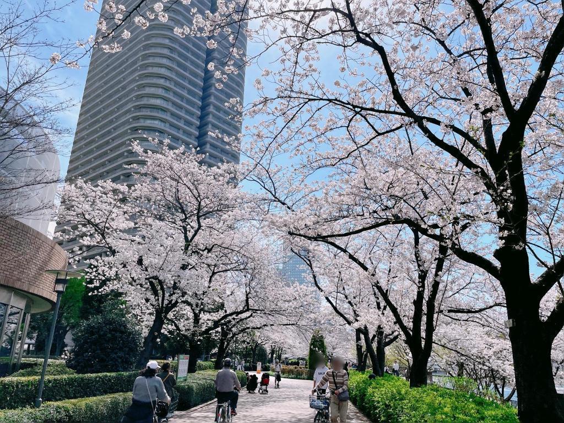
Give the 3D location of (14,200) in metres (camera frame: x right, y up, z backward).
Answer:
(-6.49, 0.26, -9.43)

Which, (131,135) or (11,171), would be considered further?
(131,135)

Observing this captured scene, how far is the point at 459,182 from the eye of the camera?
9469 mm

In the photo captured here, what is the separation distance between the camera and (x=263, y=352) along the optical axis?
61750 mm

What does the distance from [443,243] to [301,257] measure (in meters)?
12.3

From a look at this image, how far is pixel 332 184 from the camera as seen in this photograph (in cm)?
1267

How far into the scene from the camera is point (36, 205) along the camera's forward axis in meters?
14.4

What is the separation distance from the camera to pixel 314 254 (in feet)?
62.2

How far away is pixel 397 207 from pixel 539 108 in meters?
3.75

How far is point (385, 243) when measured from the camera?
672 inches

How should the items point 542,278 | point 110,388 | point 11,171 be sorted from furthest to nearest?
point 110,388, point 11,171, point 542,278

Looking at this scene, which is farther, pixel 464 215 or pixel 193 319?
pixel 193 319

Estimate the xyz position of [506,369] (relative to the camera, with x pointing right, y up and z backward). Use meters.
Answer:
(11.45, -8.03, -19.83)

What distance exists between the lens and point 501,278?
20.1 ft

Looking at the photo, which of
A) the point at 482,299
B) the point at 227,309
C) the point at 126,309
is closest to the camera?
the point at 482,299

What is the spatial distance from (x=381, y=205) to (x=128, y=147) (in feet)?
238

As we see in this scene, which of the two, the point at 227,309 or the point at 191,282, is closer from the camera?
the point at 191,282

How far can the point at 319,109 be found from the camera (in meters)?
8.18

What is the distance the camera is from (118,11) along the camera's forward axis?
17.8 ft

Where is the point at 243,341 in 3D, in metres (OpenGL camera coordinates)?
(-3.90, -13.08, -39.12)

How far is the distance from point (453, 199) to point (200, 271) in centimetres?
917

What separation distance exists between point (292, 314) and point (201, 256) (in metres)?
7.50

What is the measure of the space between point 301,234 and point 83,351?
28.9ft
